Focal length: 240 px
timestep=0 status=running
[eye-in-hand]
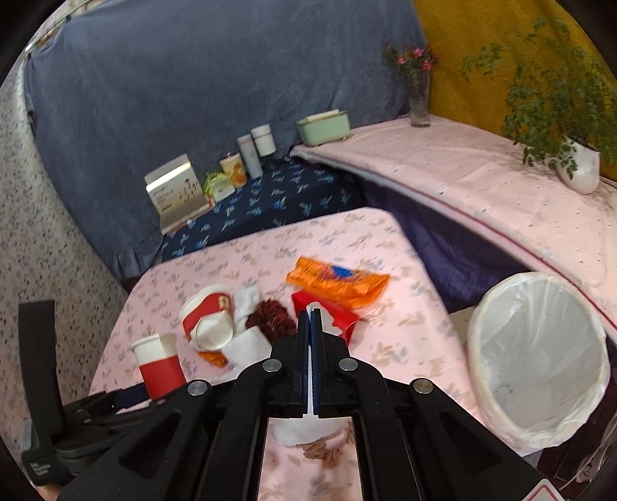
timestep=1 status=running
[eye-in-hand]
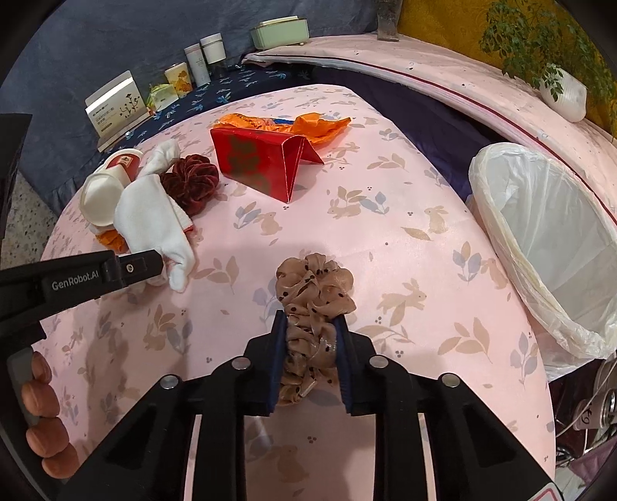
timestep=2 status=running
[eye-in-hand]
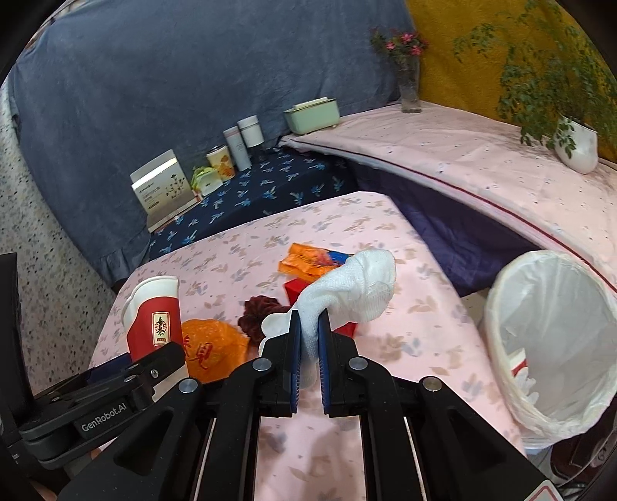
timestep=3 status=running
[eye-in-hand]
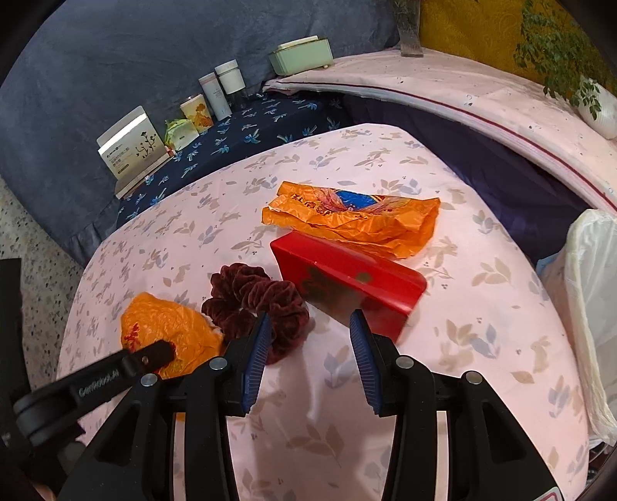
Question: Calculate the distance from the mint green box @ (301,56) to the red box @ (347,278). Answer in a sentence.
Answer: The Euclidean distance from the mint green box @ (301,56) to the red box @ (347,278) measures 79.4 cm.

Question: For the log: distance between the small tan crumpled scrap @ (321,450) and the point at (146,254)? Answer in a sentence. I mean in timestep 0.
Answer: The actual distance between the small tan crumpled scrap @ (321,450) and the point at (146,254) is close to 100.8 cm.

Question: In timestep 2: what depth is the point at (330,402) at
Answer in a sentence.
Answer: The distance between the lens and the point at (330,402) is 6.5 cm.

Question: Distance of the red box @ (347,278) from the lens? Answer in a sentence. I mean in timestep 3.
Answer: The red box @ (347,278) is at a depth of 11.5 cm.

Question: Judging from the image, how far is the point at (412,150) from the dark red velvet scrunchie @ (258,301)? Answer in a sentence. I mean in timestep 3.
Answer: The actual distance between the point at (412,150) and the dark red velvet scrunchie @ (258,301) is close to 24.6 cm.

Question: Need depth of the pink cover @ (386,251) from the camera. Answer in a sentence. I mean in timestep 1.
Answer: The camera sees the pink cover @ (386,251) at a depth of 14.7 cm.

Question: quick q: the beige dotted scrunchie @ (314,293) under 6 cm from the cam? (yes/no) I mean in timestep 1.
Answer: no

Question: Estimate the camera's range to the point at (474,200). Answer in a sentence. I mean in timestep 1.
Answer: Looking through the camera, the point at (474,200) is about 15.5 cm away.

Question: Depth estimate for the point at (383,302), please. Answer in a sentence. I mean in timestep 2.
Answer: Along the camera's viewing axis, the point at (383,302) is 14.3 cm out.

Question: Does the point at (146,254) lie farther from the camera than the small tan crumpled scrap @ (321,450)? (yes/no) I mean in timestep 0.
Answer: yes

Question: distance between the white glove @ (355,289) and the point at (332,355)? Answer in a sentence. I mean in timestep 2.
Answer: A straight line from the white glove @ (355,289) to the point at (332,355) would be 5.4 cm long.

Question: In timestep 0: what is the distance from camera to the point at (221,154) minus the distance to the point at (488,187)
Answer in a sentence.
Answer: Along the depth axis, the point at (221,154) lies beyond the point at (488,187) by 48.2 cm.

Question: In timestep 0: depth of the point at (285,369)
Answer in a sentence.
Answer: From where the picture was taken, the point at (285,369) is about 7.8 cm away.

